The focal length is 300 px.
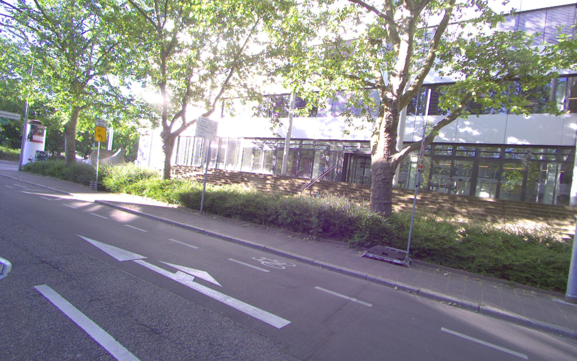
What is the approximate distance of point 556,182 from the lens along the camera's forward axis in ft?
52.8

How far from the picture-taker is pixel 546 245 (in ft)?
23.9

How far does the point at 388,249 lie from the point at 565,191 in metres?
16.8

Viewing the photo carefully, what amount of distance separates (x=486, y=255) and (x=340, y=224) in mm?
3552

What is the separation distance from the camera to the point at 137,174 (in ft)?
50.2

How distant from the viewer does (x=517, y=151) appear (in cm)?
2078

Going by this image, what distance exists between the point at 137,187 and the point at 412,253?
39.7 feet

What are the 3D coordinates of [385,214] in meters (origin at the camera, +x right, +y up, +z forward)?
(2.74, -0.71, 8.46)

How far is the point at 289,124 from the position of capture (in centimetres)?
2043

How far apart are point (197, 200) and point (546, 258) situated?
10.8 metres

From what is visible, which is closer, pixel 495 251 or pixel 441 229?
pixel 495 251

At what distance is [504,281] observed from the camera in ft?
21.3

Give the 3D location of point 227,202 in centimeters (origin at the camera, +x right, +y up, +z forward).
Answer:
(-237, -49, 1137)

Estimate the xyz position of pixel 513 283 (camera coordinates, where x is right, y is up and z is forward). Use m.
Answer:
(4.81, -1.96, 6.39)

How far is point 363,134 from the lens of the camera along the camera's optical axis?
21.6 m

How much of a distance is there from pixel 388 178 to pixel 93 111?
24.4 meters

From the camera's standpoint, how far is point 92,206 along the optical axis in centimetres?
1073

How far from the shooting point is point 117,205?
11337mm

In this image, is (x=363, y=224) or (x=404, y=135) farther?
(x=404, y=135)

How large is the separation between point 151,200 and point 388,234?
1035 centimetres

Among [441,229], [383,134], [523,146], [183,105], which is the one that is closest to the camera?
[441,229]

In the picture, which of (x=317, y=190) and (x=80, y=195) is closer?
(x=80, y=195)

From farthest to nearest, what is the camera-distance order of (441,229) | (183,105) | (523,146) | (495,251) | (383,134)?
(523,146), (183,105), (383,134), (441,229), (495,251)
